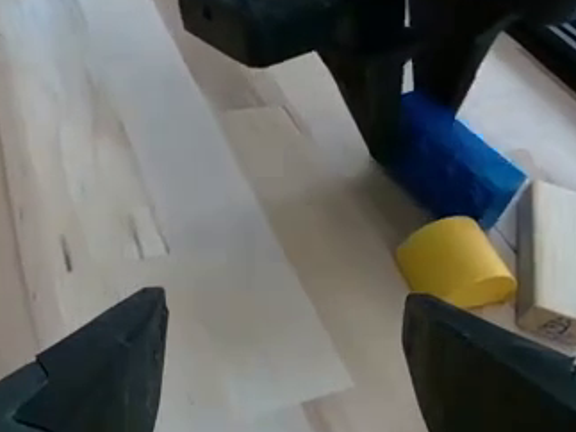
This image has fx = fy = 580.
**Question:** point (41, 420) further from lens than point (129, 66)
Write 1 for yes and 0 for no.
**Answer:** 0

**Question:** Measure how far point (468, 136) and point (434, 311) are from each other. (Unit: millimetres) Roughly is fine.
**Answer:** 175mm

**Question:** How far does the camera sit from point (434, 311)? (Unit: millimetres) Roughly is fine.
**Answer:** 97mm

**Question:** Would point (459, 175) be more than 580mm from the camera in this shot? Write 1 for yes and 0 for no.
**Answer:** 0

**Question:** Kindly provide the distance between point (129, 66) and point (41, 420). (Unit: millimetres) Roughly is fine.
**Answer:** 261mm

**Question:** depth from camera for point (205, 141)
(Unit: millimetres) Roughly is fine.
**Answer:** 267mm

